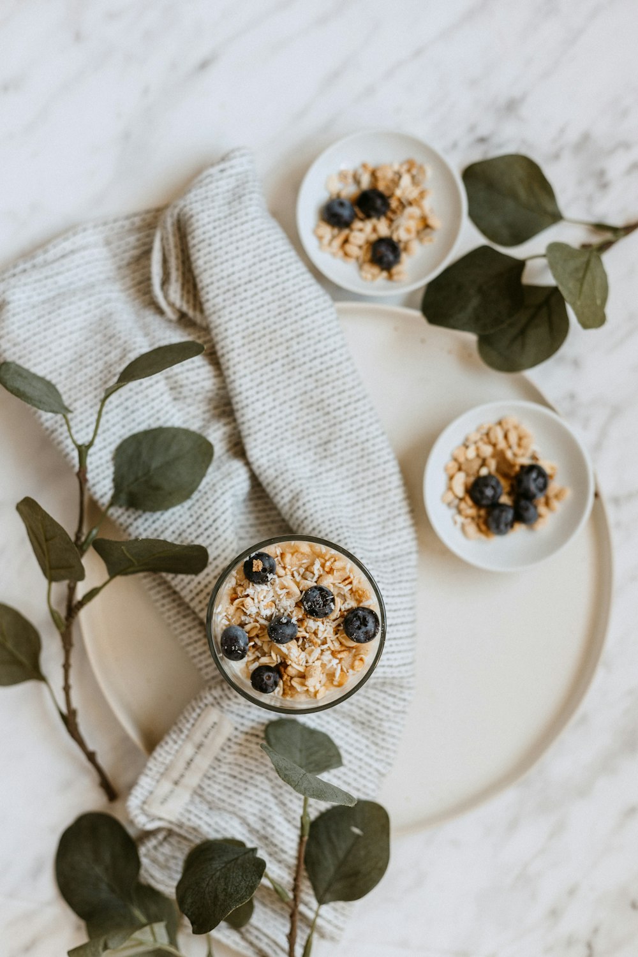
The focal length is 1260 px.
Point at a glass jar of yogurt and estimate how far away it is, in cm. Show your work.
Location: (296, 625)
Endpoints: (208, 614), (385, 637)
Size in the image = sqrt((385 - 208)**2 + (637 - 614)**2) = 178 px
Physical size ~ 8.0 cm
Depth = focal length * physical size / size in the image = 1260 * 8.0 / 178 = 56.6 cm
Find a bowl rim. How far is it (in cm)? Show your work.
Location: (235, 566)
Endpoints: (267, 539), (320, 709)
Size in the image = sqrt((320 - 267)**2 + (709 - 539)**2) = 178 px
Physical size ~ 8.1 cm
Depth = focal length * physical size / size in the image = 1260 * 8.1 / 178 = 57.3 cm
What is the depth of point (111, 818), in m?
0.658
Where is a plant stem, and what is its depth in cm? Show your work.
Location: (69, 643)
Endpoints: (78, 448), (109, 798)
Size in the image = sqrt((109 - 78)**2 + (798 - 448)**2) = 351 px
Physical size ~ 17.9 cm
Depth = focal length * physical size / size in the image = 1260 * 17.9 / 351 = 64.3 cm
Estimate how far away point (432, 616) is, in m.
0.657
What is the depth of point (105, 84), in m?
0.671
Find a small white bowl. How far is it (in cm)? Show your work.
Location: (522, 539)
Endpoints: (453, 550), (570, 428)
Size in the image = sqrt((570 - 453)**2 + (550 - 428)**2) = 169 px
Physical size ~ 8.7 cm
Depth = focal length * physical size / size in the image = 1260 * 8.7 / 169 = 64.9 cm
